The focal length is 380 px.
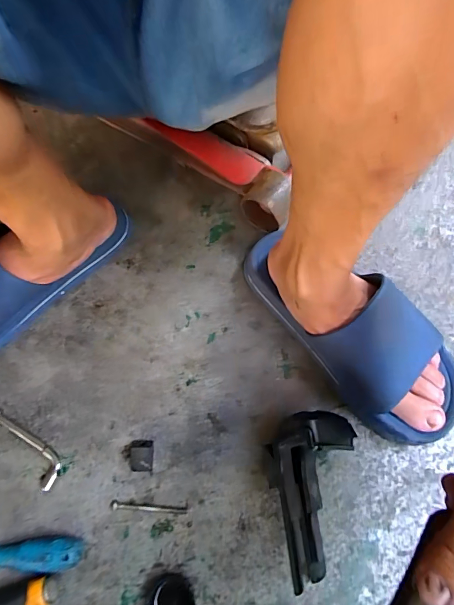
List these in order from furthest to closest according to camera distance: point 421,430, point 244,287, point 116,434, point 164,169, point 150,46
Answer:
point 164,169 > point 244,287 > point 116,434 > point 421,430 > point 150,46

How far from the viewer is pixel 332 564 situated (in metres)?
0.362

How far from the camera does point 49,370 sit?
45.6cm

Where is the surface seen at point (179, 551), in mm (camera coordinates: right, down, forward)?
(-46, 243, 376)

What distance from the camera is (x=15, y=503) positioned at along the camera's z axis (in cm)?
40.2

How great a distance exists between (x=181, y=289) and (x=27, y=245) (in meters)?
0.178

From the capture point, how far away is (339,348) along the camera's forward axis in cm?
37.9

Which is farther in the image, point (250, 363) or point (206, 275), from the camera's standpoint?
point (206, 275)

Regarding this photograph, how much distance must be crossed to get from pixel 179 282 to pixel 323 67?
13.33 inches

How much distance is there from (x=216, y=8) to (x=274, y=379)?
1.118 feet

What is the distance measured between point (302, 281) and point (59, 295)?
313 millimetres

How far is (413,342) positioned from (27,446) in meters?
0.425

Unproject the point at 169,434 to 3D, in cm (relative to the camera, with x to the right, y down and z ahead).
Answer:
(-6.3, 14.5, 42.0)

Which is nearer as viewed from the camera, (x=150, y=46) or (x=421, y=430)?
(x=150, y=46)

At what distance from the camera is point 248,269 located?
467 mm

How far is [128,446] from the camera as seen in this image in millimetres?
418

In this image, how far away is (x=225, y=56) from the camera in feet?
0.827

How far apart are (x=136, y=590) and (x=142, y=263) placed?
1.159 feet

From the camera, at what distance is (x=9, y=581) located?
368 millimetres

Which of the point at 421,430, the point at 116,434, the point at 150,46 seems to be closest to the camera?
the point at 150,46

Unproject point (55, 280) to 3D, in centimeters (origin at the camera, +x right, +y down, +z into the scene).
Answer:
(-20.3, -2.6, 45.4)

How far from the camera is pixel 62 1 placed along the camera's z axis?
0.266 meters

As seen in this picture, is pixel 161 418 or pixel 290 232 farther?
pixel 161 418
